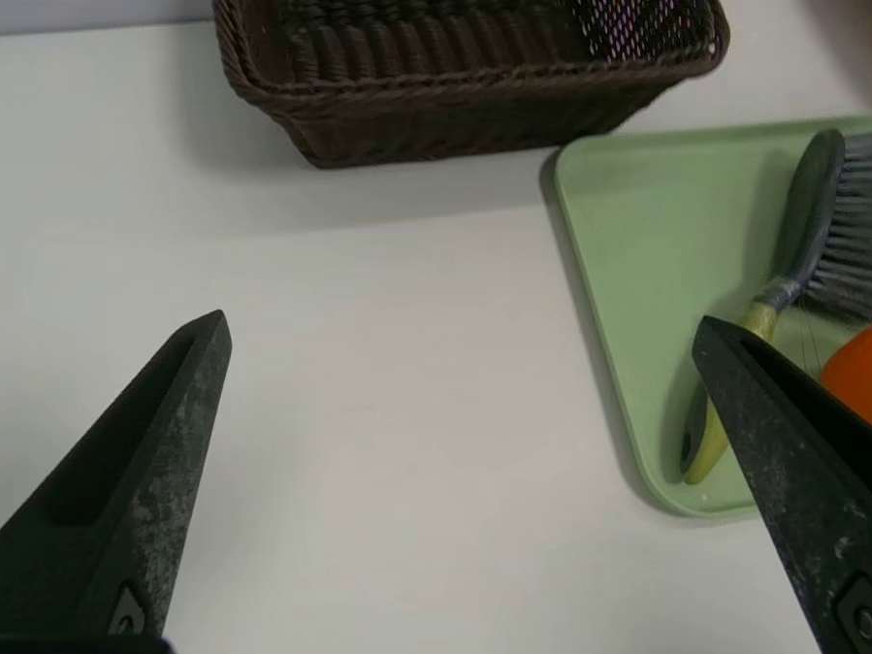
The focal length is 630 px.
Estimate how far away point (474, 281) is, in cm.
40.5
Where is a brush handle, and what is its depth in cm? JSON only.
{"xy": [703, 438], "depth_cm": 33.5}
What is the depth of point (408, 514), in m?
0.343
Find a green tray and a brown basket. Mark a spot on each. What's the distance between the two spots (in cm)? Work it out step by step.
Green tray: pixel (669, 195), depth ≈ 43.8 cm
Brown basket: pixel (393, 81), depth ≈ 34.3 cm
Gap in the image plane ≈ 19.5 cm
Depth gap = 43.8 − 34.3 = 9.5 cm
Straight-line distance = √(gap in the image plane² + depth gap²) = √(19.5² + 9.5²) = 21.7 cm
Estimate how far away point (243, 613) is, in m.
0.319
